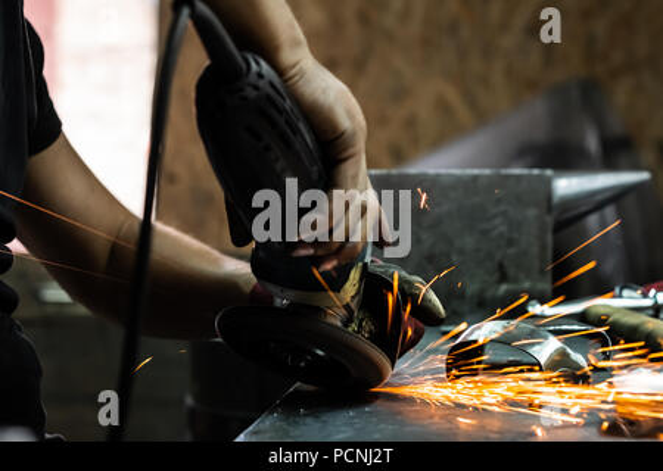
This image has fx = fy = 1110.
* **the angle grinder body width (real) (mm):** 113
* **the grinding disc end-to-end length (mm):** 126
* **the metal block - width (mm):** 222
